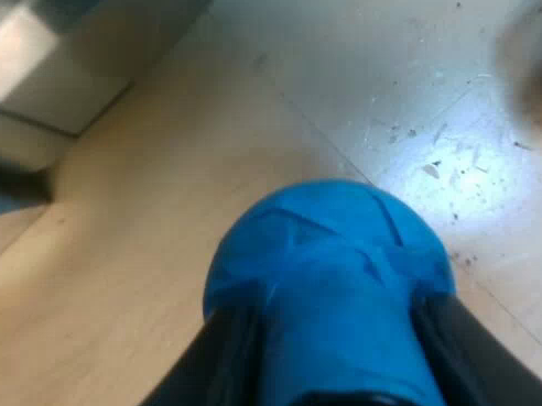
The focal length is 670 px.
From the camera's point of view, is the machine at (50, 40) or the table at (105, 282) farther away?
The table.
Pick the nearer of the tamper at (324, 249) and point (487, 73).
The tamper at (324, 249).
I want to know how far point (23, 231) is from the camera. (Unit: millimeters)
Approx. 213 millimetres.
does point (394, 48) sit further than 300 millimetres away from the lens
No.
